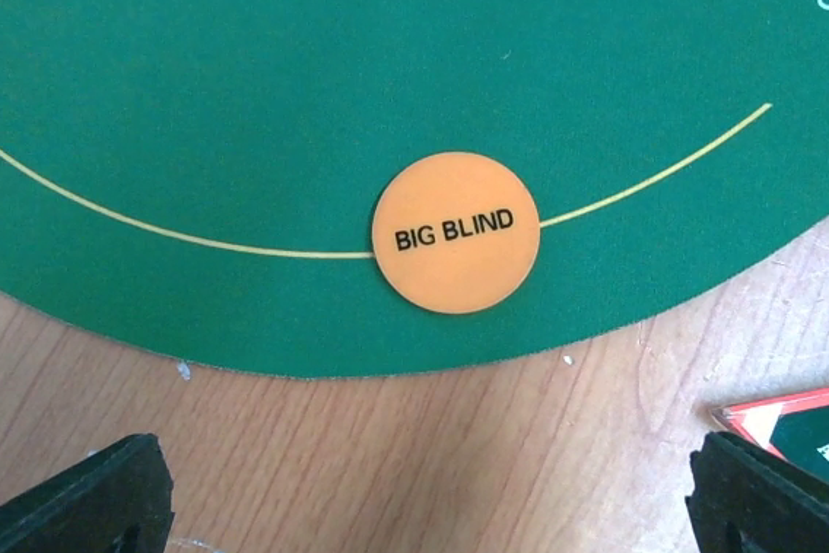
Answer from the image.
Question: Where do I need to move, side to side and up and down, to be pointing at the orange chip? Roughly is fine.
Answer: Right 1 cm, up 1 cm.

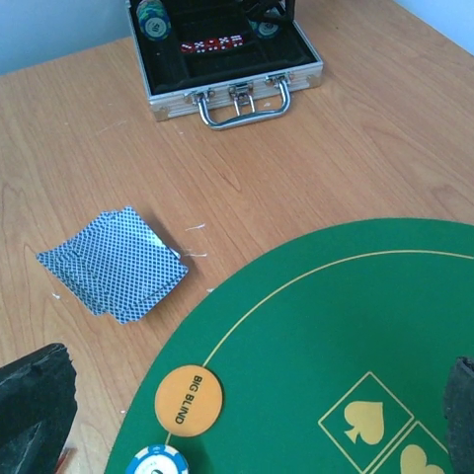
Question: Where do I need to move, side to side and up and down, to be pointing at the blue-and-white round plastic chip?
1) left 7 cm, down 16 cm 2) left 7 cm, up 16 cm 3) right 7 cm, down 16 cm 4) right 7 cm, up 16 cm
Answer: 1

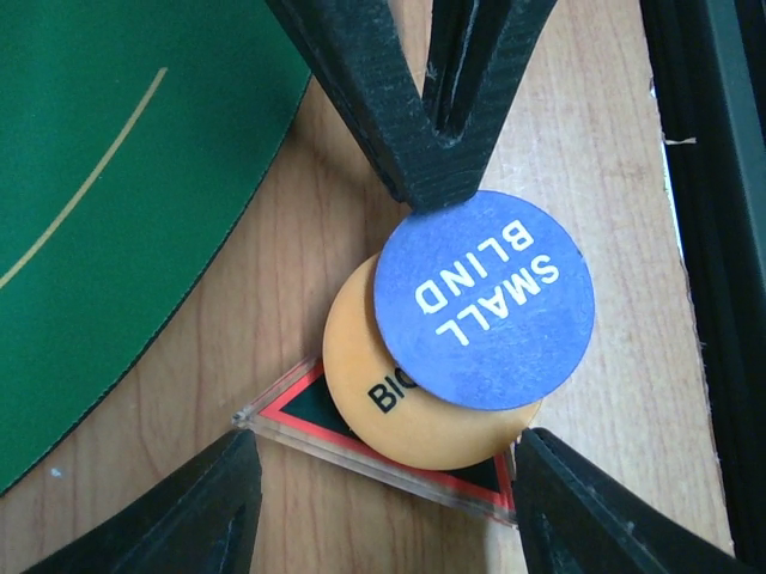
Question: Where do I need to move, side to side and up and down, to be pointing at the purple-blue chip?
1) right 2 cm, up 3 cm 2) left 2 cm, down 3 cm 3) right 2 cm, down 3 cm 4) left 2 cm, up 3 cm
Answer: 1

